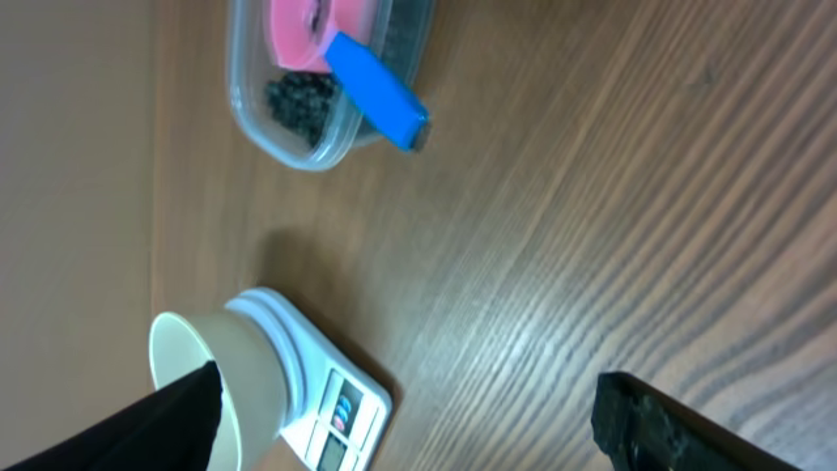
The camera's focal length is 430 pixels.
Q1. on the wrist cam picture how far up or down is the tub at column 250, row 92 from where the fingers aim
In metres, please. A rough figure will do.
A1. 0.04 m up

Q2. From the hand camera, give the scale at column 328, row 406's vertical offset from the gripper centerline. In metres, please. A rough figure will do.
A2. 0.24 m down

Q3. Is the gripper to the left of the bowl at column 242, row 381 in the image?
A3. no

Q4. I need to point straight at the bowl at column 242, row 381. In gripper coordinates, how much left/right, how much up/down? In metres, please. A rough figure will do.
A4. 0.14 m left, 0.18 m down

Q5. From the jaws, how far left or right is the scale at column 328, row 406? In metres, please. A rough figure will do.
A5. 0.08 m left

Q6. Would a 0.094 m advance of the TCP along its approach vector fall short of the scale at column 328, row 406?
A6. yes

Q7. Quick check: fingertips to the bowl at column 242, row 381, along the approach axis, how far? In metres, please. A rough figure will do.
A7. 0.19 m

